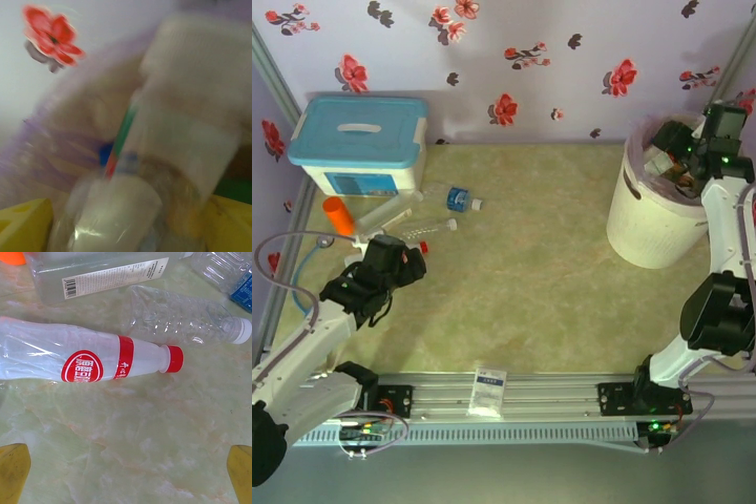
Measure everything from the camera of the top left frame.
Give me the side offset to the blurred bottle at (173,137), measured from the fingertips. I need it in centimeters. 2.0 to the right
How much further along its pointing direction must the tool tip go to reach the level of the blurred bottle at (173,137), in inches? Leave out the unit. 0.3
